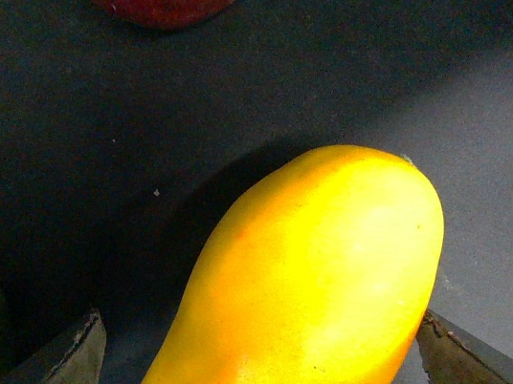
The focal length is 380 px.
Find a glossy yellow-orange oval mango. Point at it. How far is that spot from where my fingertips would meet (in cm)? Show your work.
Where the fingertips would meet: pixel (250, 319), depth ≈ 10.0 cm
Glossy yellow-orange oval mango: pixel (297, 306), depth ≈ 8.5 cm
Ahead = object depth - fingertip depth = 8.5 - 10.0 = -1.5 cm
Right of the fingertips ≈ 0.9 cm
Down from the fingertips ≈ -0.6 cm
Distance = √(ahead² + right² + down²) = √((-1.5)² + 0.9² + (-0.6)²) = 1.8 cm
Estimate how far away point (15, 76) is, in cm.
14.6
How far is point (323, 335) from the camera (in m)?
0.084
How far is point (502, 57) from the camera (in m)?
0.144
